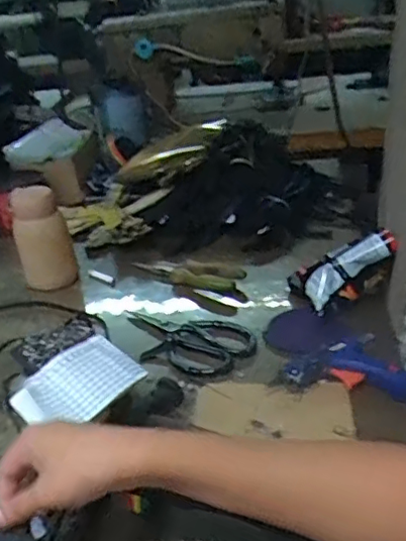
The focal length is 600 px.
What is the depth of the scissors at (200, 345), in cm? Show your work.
Edges: (133, 323), (254, 334)
Real size parallel to the image plane ≈ 14.6 cm
Apparent size = √((254 − 133)² + (334 − 323)²) = 121 px
Distance from the camera = focal length × real size / apparent size = 600 × 14.6 / 121 = 72.4 cm
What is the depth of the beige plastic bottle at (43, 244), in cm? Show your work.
Edges: (29, 186), (57, 290)
Real size parallel to the image plane ≈ 15.2 cm
Apparent size = √((57 − 29)² + (290 − 186)²) = 108 px
Distance from the camera = focal length × real size / apparent size = 600 × 15.2 / 108 = 84.4 cm
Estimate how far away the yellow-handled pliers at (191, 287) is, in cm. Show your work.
Edges: (133, 263), (244, 279)
Real size parallel to the image plane ≈ 15.6 cm
Apparent size = √((244 − 133)² + (279 − 263)²) = 112 px
Distance from the camera = focal length × real size / apparent size = 600 × 15.6 / 112 = 83.6 cm
